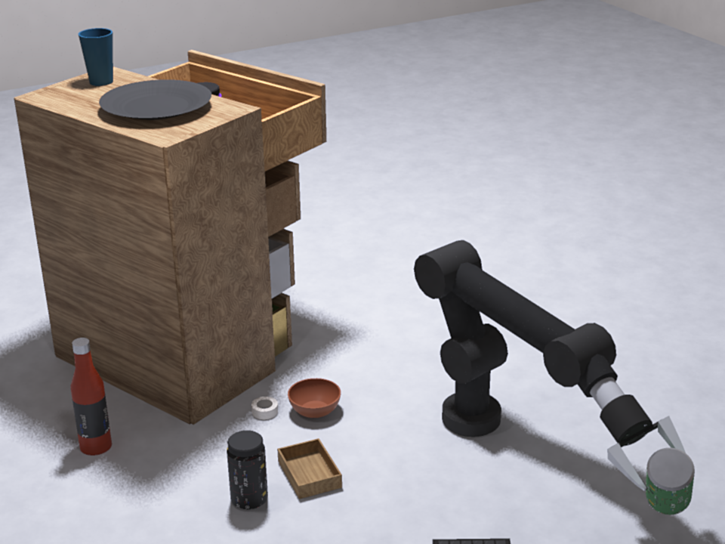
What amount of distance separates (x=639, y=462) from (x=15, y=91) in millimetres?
2684

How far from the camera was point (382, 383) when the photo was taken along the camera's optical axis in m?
2.386

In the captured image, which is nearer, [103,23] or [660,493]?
[660,493]

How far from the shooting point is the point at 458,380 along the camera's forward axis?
7.150ft

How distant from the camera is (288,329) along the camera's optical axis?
2.460 m

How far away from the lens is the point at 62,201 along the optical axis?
2247mm

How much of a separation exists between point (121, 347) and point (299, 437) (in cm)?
40.6

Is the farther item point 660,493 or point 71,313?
point 71,313

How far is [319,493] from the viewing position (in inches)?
81.82

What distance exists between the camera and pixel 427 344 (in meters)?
2.515

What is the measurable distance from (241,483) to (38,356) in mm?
708

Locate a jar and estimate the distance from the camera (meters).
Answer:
[247, 469], 1.994 meters

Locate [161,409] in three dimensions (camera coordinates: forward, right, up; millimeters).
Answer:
(2309, -397, -273)

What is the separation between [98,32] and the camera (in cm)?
227.7

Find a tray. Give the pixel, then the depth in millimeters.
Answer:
(310,468), 2136 millimeters

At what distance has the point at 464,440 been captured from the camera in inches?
87.14

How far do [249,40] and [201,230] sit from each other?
2366 millimetres

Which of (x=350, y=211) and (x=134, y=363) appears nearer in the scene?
(x=134, y=363)

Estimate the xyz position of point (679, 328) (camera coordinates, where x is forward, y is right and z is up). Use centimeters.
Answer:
(256.5, 69.7, -12.4)
